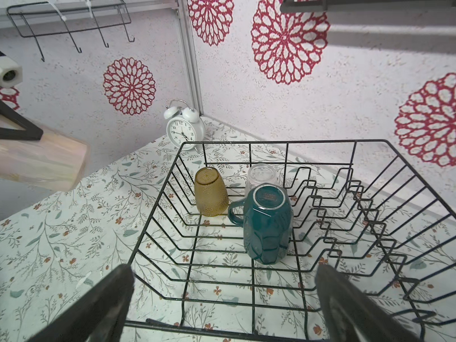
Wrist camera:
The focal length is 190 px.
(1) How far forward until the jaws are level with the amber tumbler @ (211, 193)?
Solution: I'd say 0.259 m.
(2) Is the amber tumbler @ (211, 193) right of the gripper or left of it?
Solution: Hmm, left.
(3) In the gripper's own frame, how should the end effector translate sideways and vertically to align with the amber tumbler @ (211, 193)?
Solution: It's 0.030 m left and 0.125 m down.
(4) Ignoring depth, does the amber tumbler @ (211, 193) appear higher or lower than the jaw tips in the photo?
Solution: The amber tumbler @ (211, 193) is higher in the photo.
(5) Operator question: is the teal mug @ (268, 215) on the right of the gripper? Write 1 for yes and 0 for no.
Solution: 1
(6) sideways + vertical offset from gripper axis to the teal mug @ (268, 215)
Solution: It's 0.059 m right and 0.090 m down.
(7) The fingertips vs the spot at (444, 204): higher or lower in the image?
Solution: In the image, the fingertips appear lower than the spot at (444, 204).
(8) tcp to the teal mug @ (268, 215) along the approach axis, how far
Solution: 0.153 m forward.
